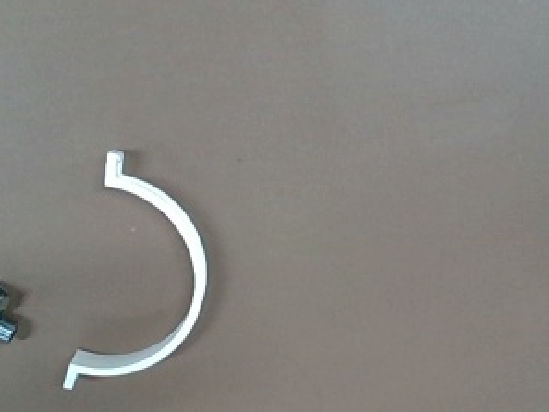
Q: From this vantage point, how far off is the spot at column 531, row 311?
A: I'd say 57.3 centimetres.
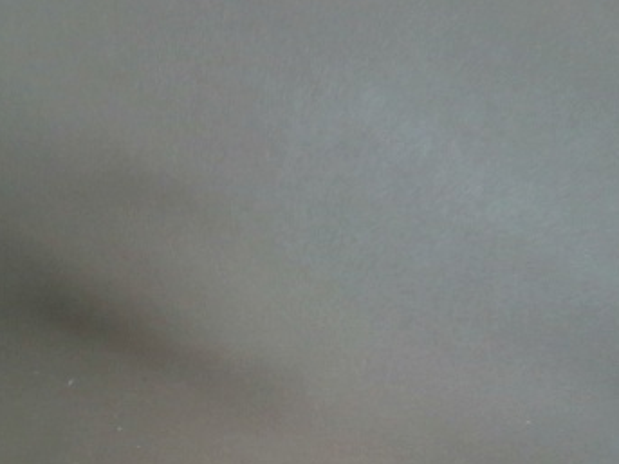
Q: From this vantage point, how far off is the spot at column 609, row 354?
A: I'd say 33.7 centimetres.
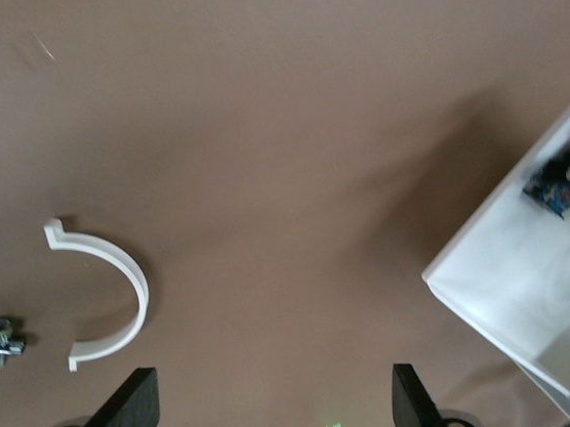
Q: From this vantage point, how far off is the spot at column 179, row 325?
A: I'd say 50.8 centimetres.
